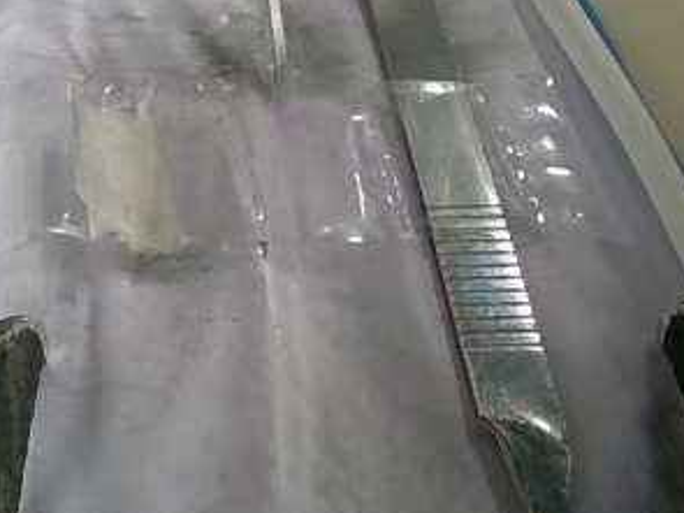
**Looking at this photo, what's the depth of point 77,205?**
115 millimeters

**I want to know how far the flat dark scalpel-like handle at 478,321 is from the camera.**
109 millimeters

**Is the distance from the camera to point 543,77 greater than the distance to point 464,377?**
yes

